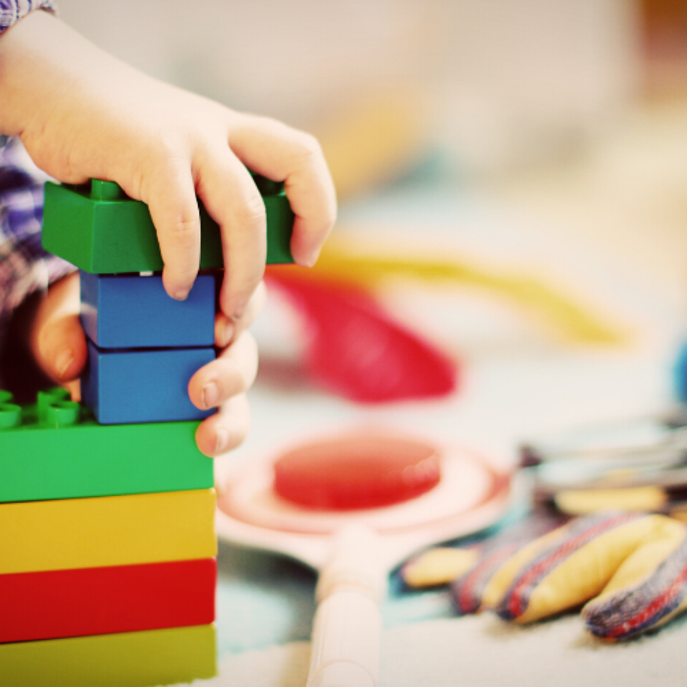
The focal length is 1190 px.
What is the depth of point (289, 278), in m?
0.61
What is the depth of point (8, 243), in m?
0.40
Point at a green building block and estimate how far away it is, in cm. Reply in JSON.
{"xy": [133, 234], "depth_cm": 31.6}
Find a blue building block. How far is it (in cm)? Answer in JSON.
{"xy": [146, 312], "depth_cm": 32.2}
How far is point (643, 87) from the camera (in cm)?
65.1
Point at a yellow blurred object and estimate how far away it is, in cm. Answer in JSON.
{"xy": [470, 275], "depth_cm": 63.2}
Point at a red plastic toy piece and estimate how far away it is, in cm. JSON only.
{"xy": [363, 344], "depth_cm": 59.4}
